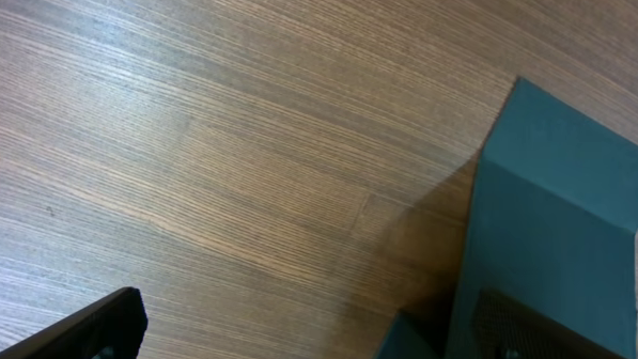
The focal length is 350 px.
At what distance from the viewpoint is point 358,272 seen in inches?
12.64

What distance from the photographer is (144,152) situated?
0.276 meters

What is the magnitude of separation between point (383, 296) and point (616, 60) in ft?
1.015

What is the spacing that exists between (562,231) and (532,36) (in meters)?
0.181

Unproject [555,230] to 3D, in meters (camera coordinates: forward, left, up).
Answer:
(0.324, -0.220, -0.047)

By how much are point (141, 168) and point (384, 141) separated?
0.204 metres

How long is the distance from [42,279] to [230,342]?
0.166 meters

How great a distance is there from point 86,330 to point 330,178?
0.794ft

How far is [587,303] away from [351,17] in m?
0.327

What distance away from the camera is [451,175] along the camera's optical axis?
1.049ft

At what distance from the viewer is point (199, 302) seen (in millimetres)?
303

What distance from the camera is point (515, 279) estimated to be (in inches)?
11.46

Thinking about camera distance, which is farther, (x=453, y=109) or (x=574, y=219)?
(x=574, y=219)

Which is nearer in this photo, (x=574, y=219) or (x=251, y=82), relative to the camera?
(x=251, y=82)

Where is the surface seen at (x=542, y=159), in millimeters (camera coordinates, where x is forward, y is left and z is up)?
(331, -212, 19)

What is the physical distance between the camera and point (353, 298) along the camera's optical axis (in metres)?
0.325

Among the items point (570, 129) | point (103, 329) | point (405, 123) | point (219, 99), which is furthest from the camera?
point (570, 129)

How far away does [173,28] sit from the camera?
266 mm

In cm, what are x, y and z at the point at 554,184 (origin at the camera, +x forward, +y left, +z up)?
(33.7, -22.7, -0.5)

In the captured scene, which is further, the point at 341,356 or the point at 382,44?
the point at 341,356

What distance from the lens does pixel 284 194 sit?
11.78 inches

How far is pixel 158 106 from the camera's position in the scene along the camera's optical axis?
0.272 m

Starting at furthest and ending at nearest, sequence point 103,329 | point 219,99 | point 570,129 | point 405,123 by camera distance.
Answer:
point 570,129 → point 405,123 → point 219,99 → point 103,329
